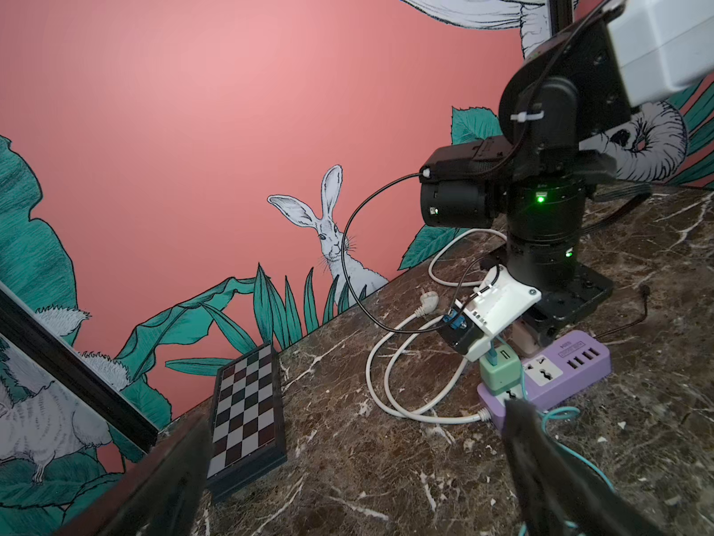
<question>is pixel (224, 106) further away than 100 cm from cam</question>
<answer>No</answer>
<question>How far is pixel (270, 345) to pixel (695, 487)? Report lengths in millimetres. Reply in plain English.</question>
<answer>Measured in 3D, the distance from pixel (270, 345) to pixel (695, 487) is 612 mm.</answer>
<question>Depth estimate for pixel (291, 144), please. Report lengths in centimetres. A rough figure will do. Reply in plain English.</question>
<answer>The estimated depth of pixel (291, 144) from the camera is 58 cm.</answer>
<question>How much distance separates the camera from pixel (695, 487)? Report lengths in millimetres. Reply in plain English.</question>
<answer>Pixel (695, 487) is at a depth of 275 mm.</answer>
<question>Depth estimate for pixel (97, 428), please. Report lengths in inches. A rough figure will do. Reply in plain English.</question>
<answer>In camera coordinates, pixel (97, 428) has a depth of 22 in.</answer>
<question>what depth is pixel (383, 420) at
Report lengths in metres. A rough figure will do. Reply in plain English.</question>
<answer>From where the picture was taken, pixel (383, 420) is about 0.45 m away.</answer>
